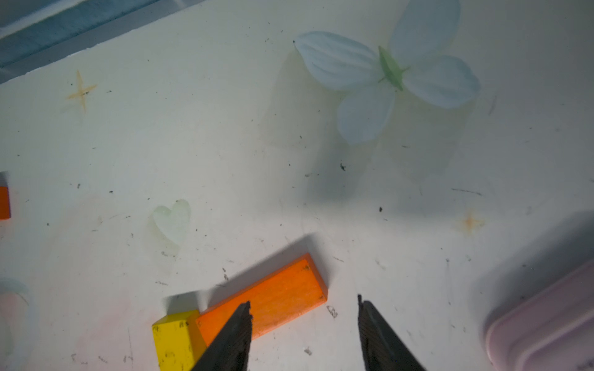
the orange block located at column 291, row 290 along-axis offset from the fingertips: 3.0 cm
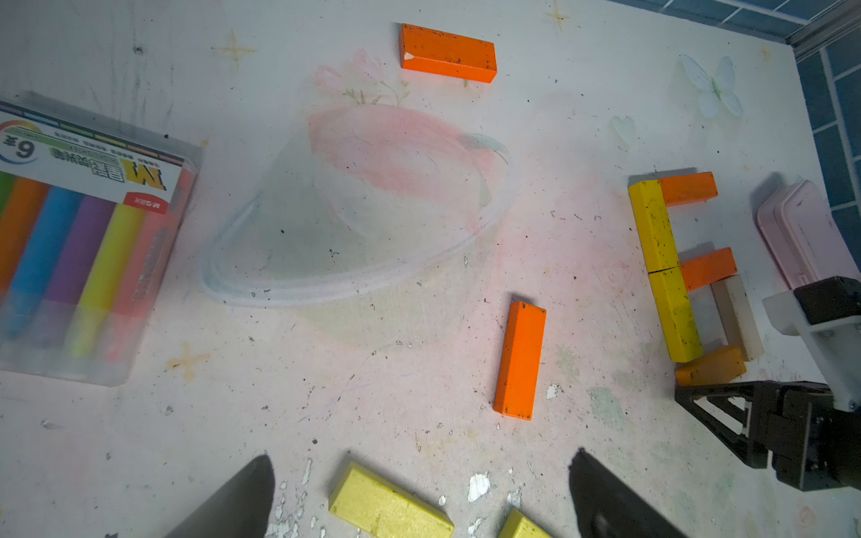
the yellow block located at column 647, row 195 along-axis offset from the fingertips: 25.6 cm
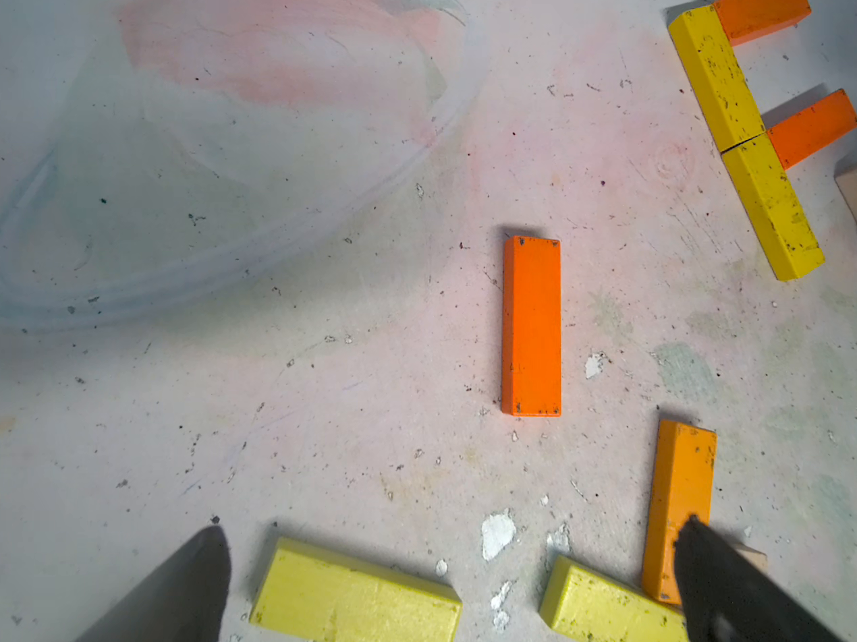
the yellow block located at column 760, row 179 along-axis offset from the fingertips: 22.4 cm
